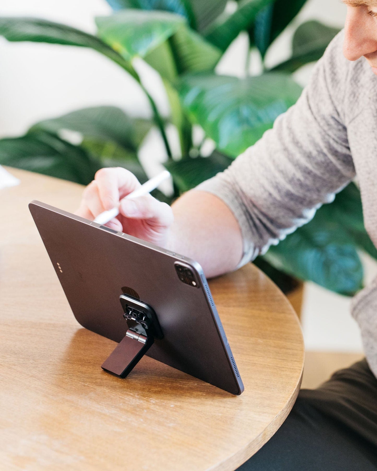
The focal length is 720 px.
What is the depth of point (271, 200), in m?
1.005
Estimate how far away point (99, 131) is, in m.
1.588
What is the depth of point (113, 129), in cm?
161.3
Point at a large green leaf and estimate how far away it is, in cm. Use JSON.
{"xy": [237, 106], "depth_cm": 118.2}
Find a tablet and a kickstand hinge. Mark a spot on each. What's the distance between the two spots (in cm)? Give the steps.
Tablet: at (138, 285), depth ≈ 72.3 cm
Kickstand hinge: at (133, 337), depth ≈ 76.3 cm
Difference across the image ≈ 5.8 cm
Depth difference = 76.3 − 72.3 = 4.0 cm
Total distance = √(difference across the image² + depth difference²) = √(5.8² + 4.0²) = 7.0 cm
